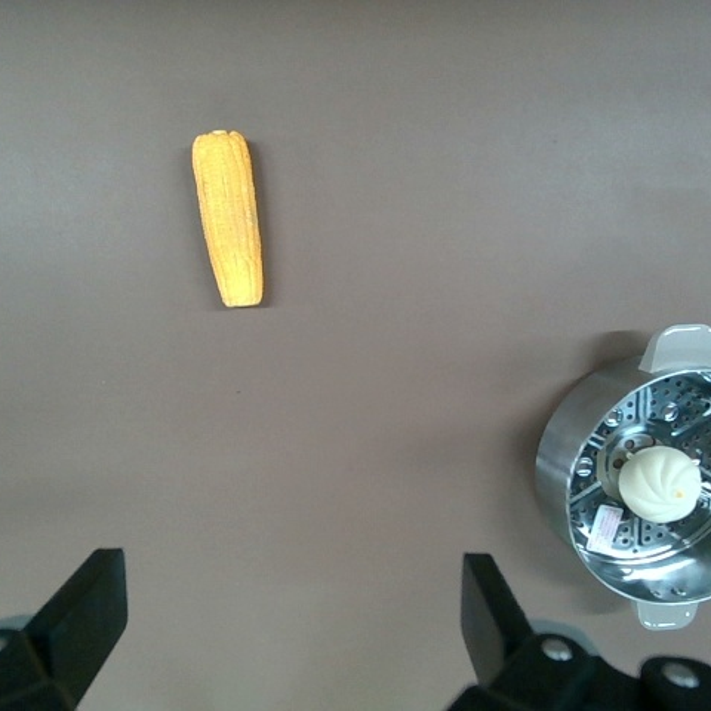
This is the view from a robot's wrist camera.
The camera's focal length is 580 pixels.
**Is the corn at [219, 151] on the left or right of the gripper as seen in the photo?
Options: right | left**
left

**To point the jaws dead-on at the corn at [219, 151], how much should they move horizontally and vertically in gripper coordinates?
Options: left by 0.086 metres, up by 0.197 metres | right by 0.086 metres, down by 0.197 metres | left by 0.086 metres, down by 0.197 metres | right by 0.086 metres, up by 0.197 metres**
left by 0.086 metres, up by 0.197 metres

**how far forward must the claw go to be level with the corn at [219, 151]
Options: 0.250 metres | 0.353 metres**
0.353 metres

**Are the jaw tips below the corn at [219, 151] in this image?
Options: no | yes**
yes

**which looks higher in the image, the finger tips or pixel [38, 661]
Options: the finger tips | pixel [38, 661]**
the finger tips

